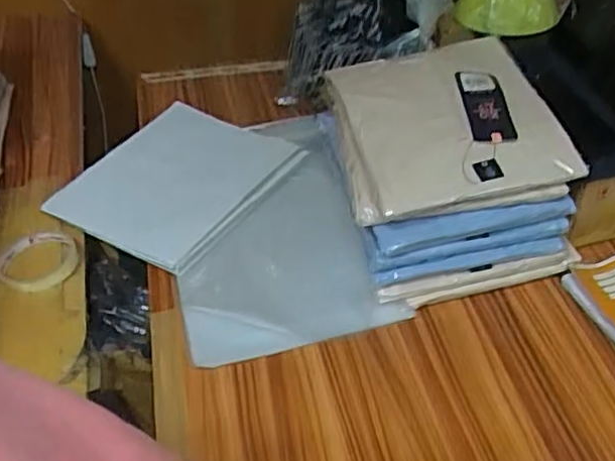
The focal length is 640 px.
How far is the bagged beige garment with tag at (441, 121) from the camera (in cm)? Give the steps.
Edges: (341, 166), (558, 119)
Actual size ≈ 23.7 cm
Apparent size = sqrt((558 - 341)^2 + (166 - 119)^2) = 222 px
Depth = focal length * actual size / apparent size = 640 * 23.7 / 222 = 68.3 cm
